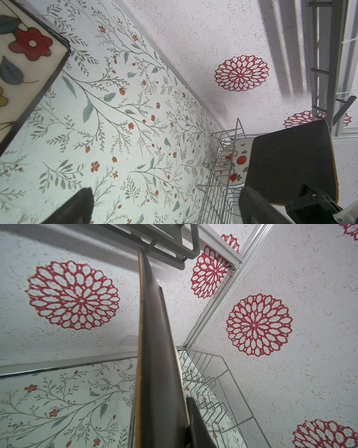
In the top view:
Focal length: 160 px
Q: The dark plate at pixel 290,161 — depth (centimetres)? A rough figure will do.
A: 41 centimetres
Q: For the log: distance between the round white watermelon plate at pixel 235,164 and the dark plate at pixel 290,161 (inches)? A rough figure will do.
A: 9 inches
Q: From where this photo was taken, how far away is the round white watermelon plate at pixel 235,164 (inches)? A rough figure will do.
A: 24 inches
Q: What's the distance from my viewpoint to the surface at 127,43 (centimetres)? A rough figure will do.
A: 37 centimetres
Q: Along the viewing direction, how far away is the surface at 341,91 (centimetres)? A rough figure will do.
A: 51 centimetres
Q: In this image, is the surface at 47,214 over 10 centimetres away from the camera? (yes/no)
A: yes
